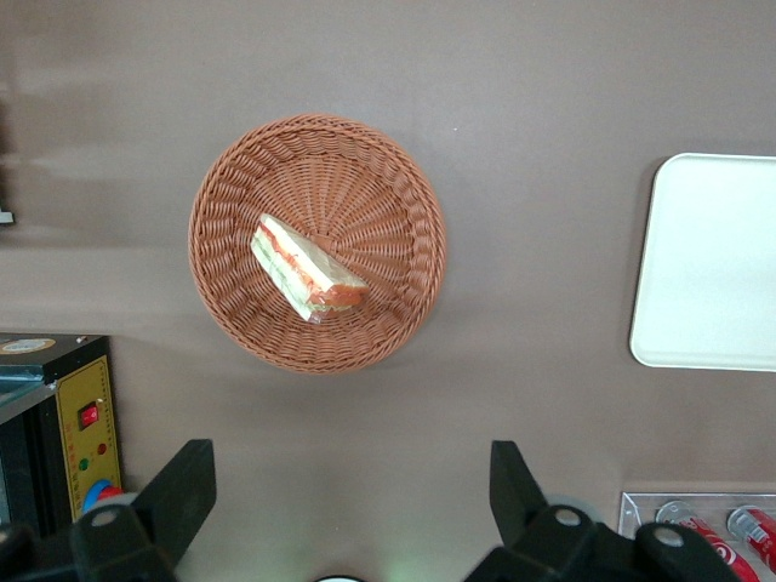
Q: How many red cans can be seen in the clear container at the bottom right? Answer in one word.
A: Two
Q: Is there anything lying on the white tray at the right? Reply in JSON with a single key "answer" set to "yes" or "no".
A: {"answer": "no"}
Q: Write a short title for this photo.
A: Robot gripper above a tabletop
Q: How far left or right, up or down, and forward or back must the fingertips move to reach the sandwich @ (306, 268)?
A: 0.074 metres left, then 0.027 metres up, then 0.334 metres forward
